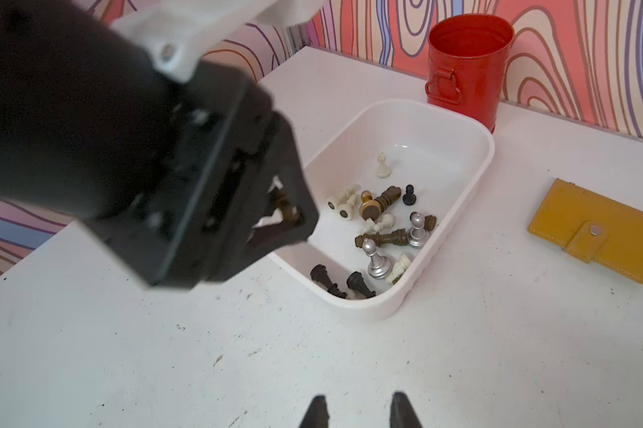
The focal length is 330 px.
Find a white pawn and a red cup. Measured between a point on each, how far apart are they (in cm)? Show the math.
White pawn: at (382, 158), depth ≈ 41.6 cm
Red cup: at (470, 39), depth ≈ 41.5 cm
Gap in the image plane ≈ 17.9 cm
Depth gap = 41.6 - 41.5 = 0.1 cm
Distance = √(gap in the image plane² + depth gap²) = √(17.9² + 0.1²) = 17.9 cm
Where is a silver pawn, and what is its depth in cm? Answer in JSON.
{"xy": [378, 269], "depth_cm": 33.6}
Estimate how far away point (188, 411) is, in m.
0.292
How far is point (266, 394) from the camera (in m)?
0.292
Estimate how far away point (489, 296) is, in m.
0.316
